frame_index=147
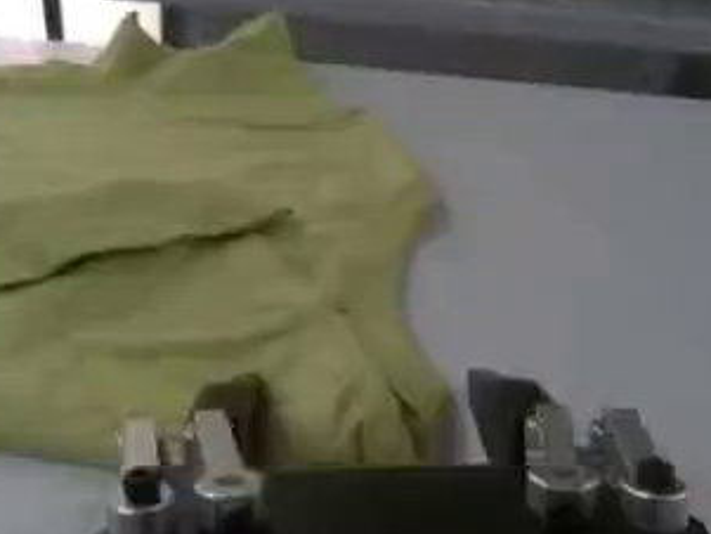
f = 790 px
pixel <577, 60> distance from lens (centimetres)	134.8
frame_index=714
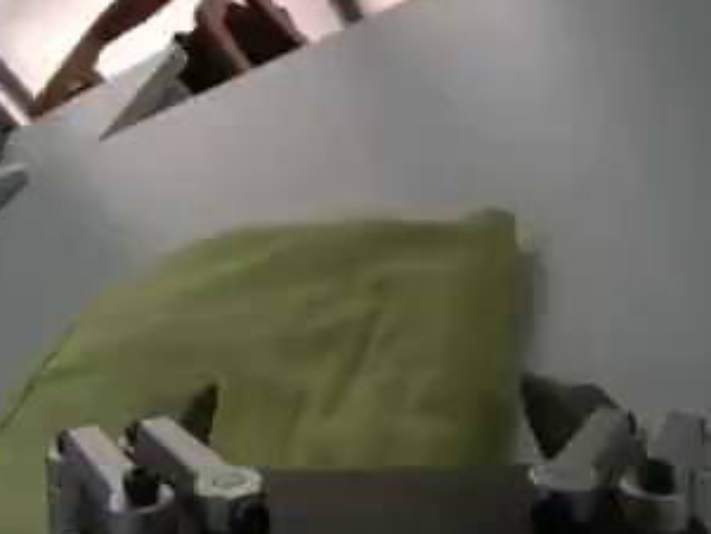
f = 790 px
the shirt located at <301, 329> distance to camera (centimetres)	32.2
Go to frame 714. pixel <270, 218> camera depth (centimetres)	42.6
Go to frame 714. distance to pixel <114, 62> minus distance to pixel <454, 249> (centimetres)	179.9
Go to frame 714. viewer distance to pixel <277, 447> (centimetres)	27.8
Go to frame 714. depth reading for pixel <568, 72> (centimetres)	35.9
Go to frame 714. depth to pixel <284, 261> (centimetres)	36.2
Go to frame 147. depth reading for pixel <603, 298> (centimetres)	29.3
